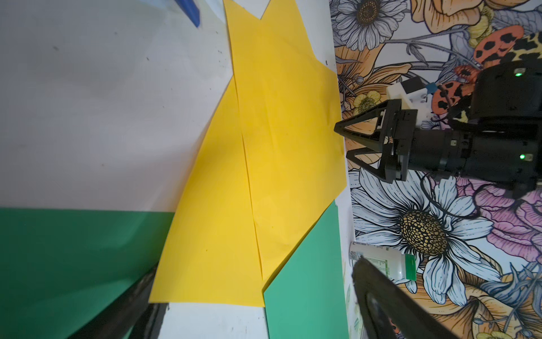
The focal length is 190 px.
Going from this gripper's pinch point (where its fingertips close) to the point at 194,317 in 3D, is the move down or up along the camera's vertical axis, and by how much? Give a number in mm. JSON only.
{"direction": "down", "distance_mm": 32}

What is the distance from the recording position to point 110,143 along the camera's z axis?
0.082 metres

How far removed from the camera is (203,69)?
12.3 cm

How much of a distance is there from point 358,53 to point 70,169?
480 millimetres

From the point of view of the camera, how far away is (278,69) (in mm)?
197

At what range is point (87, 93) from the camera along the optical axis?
7.7cm

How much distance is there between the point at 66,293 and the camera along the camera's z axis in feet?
0.228

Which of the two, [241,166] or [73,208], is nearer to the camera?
[73,208]

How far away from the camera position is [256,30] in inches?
6.64

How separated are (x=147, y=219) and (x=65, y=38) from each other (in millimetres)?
75

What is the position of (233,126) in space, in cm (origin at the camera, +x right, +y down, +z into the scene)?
(-2.3, -2.6, 14.1)

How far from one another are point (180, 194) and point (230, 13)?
0.130 m

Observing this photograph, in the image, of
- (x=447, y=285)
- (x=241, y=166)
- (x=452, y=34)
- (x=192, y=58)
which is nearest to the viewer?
(x=192, y=58)

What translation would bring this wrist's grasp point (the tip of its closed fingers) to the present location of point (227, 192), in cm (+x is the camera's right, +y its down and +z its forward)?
(-2.6, -3.2, 3.8)

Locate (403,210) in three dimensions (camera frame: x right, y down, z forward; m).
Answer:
(0.315, 0.100, 0.434)

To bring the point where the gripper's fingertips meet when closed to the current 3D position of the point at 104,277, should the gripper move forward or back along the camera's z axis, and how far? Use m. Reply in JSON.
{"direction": "back", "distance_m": 0.017}

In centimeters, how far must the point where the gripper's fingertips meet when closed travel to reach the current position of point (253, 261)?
6.0

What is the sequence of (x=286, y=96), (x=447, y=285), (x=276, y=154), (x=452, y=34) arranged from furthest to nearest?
(x=447, y=285) > (x=452, y=34) > (x=286, y=96) > (x=276, y=154)

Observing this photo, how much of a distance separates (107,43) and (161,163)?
0.177ft

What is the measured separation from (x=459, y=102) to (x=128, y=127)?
483mm

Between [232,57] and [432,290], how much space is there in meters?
0.622

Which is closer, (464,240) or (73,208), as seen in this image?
(73,208)

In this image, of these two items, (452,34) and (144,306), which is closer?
(144,306)

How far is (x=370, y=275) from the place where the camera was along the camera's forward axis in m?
0.087

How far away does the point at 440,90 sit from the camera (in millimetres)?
346

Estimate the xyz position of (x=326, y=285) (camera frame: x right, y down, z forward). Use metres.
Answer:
(0.089, 0.165, 0.276)

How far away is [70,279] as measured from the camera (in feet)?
0.231
